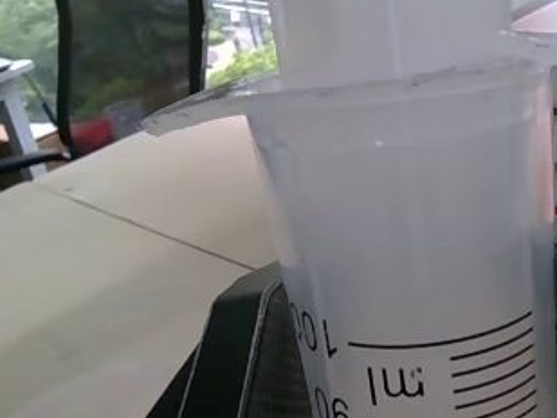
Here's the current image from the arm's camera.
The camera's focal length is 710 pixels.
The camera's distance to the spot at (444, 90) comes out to 2.8 in.
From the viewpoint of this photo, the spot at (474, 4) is 2.9 in away.
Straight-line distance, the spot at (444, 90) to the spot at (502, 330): 1.1 in.
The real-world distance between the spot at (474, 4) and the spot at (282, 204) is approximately 1.2 in.
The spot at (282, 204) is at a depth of 3.2 in.
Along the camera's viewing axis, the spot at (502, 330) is 3.1 in out.
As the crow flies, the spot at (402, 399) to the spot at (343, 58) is 1.5 in.
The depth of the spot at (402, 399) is 3.2 in.
